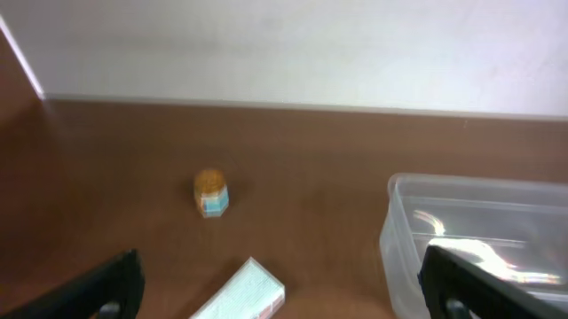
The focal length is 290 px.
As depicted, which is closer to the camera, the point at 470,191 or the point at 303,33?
the point at 470,191

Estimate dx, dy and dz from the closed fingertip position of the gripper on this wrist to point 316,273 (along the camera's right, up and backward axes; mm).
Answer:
(38, -97, -238)

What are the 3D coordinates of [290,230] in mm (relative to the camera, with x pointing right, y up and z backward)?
(8, -93, -379)

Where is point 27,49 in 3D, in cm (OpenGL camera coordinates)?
(-53.1, 23.1, -59.2)

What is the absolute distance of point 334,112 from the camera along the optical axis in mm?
620

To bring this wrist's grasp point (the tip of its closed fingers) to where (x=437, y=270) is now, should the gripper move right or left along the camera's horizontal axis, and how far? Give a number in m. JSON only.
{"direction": "right", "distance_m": 0.047}

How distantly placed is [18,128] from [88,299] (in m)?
0.66

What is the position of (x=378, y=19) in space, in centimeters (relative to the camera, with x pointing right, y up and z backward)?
(17.6, 26.3, -53.4)

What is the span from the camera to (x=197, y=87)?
0.64 metres

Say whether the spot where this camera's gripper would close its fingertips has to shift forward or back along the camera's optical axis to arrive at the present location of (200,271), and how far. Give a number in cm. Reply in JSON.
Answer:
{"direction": "forward", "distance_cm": 23.6}

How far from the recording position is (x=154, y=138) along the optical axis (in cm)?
52.7

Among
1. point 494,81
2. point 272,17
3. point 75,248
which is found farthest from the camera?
point 494,81

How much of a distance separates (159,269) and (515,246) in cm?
44.3

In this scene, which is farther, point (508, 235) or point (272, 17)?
point (272, 17)

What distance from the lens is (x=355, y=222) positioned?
0.39 m

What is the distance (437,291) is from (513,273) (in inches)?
13.85

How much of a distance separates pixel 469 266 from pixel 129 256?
97 mm

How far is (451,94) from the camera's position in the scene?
61.8 centimetres

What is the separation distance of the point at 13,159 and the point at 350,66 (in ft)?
2.05

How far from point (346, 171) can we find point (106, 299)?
42.6 cm

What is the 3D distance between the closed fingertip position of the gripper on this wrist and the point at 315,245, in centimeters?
28.0

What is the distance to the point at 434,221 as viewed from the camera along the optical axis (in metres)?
0.34

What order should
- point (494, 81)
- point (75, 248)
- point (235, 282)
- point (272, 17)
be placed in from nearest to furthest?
point (235, 282)
point (75, 248)
point (272, 17)
point (494, 81)

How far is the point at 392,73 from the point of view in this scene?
23.53 inches

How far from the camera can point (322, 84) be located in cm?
62.1

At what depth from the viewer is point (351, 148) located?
52.2 centimetres

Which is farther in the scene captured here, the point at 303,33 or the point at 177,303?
the point at 303,33
